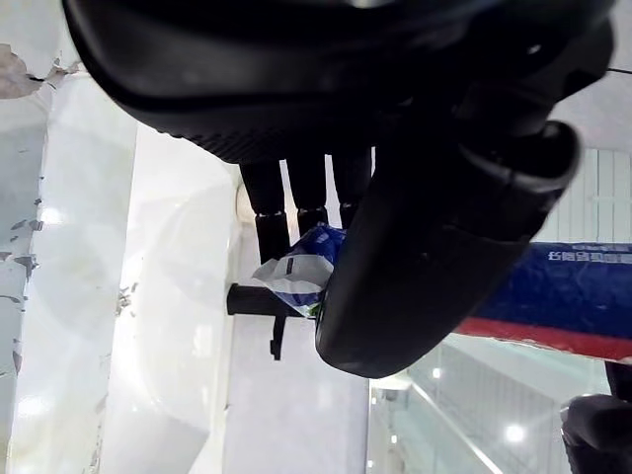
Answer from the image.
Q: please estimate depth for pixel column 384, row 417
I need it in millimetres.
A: 612
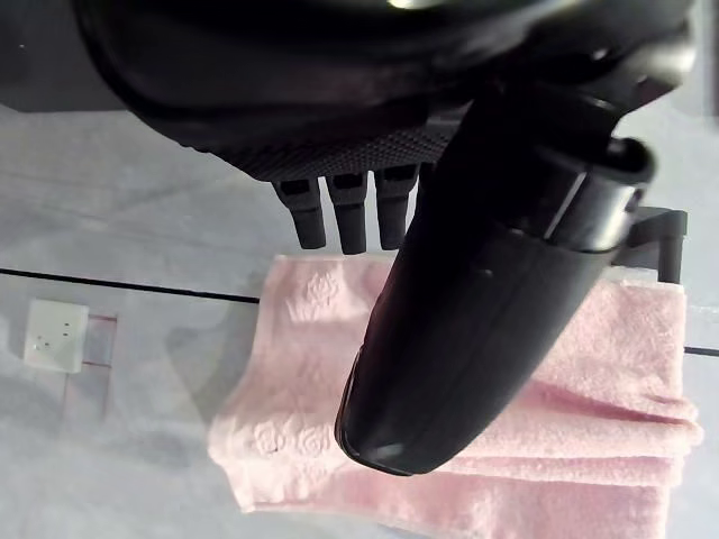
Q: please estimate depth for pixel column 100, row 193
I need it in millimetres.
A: 436
